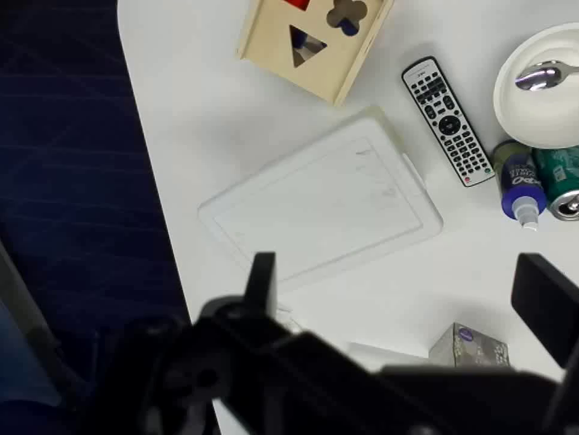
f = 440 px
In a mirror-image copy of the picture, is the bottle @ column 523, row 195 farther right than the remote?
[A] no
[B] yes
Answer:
A
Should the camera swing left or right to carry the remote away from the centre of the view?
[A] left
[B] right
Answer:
A
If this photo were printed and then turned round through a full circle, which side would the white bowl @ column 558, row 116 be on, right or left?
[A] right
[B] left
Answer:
A
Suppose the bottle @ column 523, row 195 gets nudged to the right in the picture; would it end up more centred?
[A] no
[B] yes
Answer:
A
